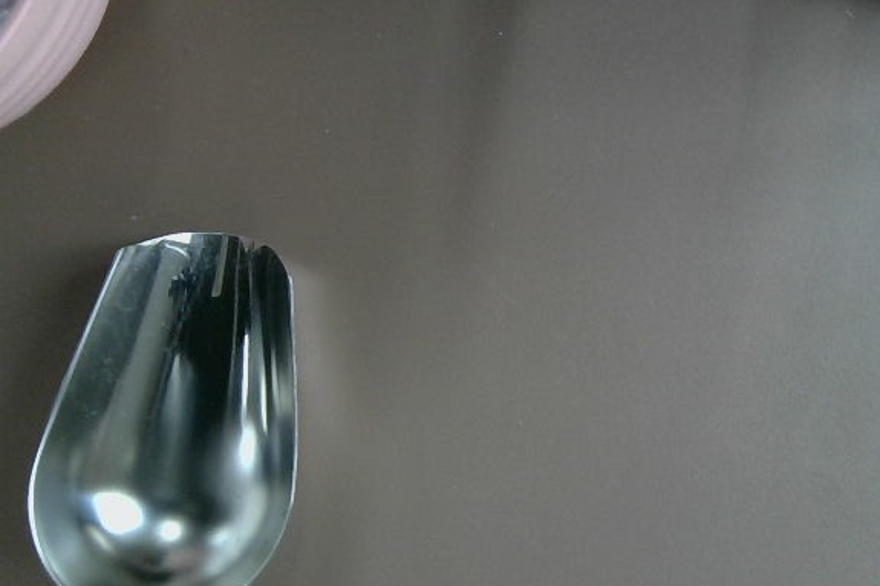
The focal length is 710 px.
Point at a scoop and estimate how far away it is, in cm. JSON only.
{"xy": [164, 473], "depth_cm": 27.0}
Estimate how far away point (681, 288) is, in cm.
30.3
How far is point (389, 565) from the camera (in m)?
0.305
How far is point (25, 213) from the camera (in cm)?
29.6
